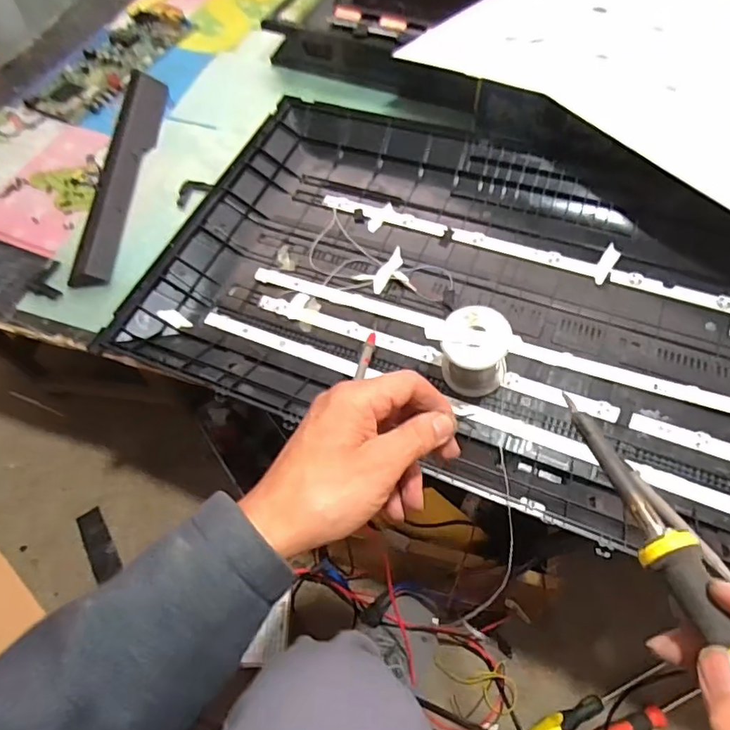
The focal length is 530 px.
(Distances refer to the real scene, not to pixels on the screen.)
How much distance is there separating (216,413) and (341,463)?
564 millimetres

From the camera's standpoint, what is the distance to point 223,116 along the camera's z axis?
75.4cm

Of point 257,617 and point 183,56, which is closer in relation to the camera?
point 257,617

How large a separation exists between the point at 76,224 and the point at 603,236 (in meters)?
0.624

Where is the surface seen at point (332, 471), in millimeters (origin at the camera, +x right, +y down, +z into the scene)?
(-17, 55, 274)

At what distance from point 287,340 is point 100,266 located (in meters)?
0.245

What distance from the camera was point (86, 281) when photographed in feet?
1.980

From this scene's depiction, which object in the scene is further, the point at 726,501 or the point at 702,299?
the point at 702,299

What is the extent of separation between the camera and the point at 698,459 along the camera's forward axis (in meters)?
0.460

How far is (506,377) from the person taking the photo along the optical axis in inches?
20.18

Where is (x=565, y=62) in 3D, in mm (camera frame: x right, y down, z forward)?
(235, -354, 614)

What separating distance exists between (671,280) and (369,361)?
32.7 cm

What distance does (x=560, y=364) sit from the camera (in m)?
0.511

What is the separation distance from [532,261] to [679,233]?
162mm

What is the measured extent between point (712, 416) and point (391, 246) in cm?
36.2

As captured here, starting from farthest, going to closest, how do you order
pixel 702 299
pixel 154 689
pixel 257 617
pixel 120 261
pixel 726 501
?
pixel 120 261, pixel 702 299, pixel 726 501, pixel 257 617, pixel 154 689

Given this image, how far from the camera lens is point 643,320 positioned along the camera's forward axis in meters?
0.530

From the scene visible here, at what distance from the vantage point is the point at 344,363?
1.761 ft

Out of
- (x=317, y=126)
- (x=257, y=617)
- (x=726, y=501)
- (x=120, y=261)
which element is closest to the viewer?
(x=257, y=617)

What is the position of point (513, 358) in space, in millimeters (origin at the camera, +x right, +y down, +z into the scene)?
(145, -7, 516)

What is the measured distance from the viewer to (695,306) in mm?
532

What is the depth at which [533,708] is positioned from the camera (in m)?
0.640

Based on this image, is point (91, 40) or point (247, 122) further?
point (91, 40)
